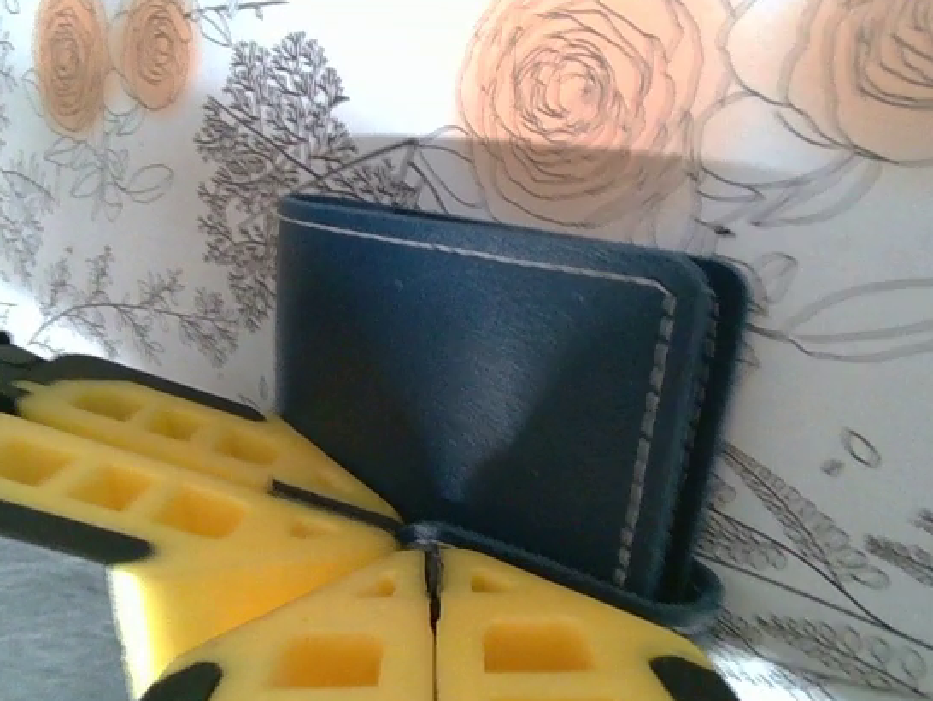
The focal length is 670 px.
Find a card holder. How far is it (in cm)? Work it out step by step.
Position in the image: (520, 382)
Endpoints: (477, 537), (526, 230)
Span in pixels = √((526 − 477)² + (537 − 230)²) = 311 px
Actual span ≈ 4.3 cm
Depth = focal length × actual span / span in pixels = 670 × 4.3 / 311 = 9.3 cm
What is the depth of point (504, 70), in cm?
10.0
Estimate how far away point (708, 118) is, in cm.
8.4
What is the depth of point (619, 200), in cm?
9.3
